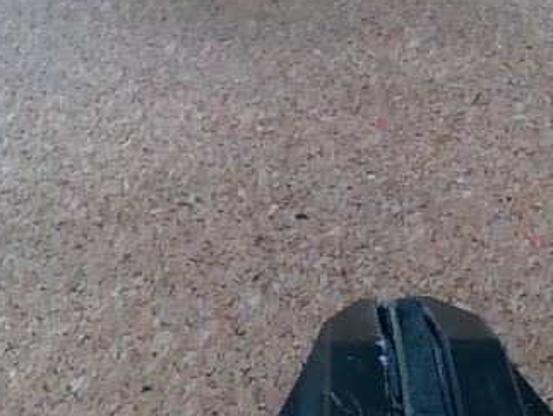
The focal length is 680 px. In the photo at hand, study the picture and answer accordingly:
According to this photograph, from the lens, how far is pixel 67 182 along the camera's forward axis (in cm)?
15.4

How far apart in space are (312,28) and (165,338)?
0.094m

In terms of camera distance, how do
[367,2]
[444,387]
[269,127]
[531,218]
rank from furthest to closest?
[367,2] → [269,127] → [531,218] → [444,387]

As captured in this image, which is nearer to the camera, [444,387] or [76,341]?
[444,387]

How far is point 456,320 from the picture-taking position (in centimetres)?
8.7

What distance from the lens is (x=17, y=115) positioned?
176mm

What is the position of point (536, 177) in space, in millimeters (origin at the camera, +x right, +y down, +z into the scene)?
(50, -6, 126)

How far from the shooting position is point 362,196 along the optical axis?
133 millimetres

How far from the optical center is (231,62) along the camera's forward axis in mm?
173

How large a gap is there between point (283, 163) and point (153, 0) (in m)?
0.085

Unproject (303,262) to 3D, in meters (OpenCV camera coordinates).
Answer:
(0.005, 0.010, 0.124)

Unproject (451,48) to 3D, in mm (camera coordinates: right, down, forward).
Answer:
(41, -37, 159)

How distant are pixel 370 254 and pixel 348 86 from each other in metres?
0.051

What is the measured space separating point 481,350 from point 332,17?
0.121 metres

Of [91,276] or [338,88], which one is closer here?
[91,276]

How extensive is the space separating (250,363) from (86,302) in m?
0.037

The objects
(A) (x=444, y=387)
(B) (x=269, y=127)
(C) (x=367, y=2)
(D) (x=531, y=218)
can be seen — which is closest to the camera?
(A) (x=444, y=387)

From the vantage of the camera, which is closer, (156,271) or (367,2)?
(156,271)

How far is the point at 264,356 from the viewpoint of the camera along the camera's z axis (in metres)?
0.112

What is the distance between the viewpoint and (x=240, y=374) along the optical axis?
0.361ft

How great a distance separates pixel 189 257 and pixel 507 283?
59 millimetres

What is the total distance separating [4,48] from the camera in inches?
7.90

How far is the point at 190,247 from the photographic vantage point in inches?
5.22
